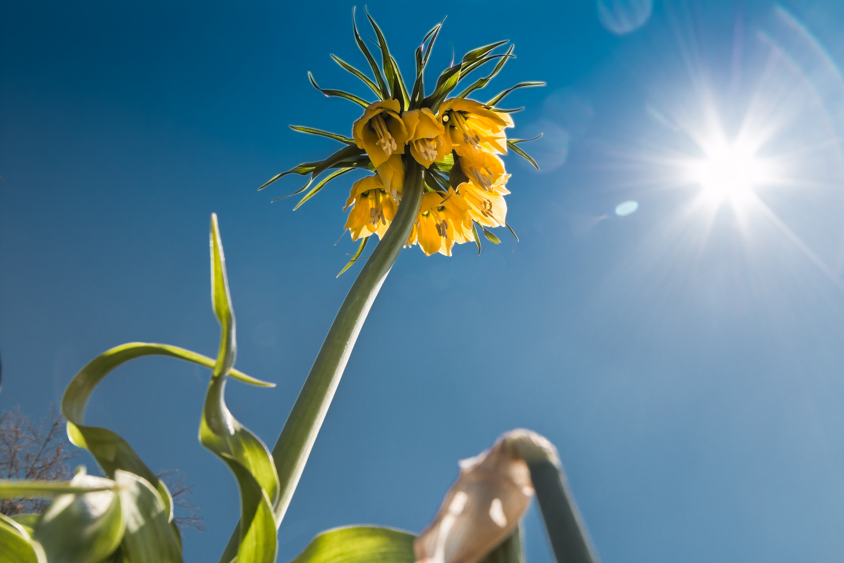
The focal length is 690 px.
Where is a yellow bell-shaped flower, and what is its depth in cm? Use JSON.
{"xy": [474, 126], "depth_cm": 47.7}
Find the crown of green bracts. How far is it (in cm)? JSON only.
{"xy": [424, 140], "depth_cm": 44.0}
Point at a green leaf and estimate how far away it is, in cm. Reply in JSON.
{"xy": [385, 57], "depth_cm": 47.3}
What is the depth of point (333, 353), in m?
0.283
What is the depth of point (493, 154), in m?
0.476
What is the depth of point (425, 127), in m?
0.441
